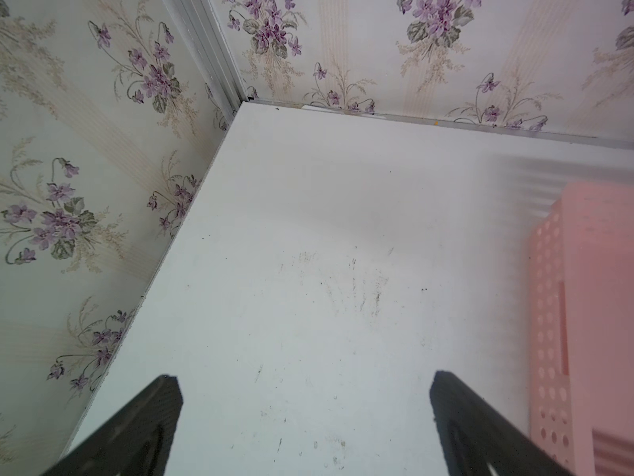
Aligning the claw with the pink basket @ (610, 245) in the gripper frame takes 32 cm right and 5 cm down.
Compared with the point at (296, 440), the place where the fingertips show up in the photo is higher.
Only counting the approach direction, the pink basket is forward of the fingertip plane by 18 cm.
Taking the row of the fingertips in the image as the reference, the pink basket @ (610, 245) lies above it.
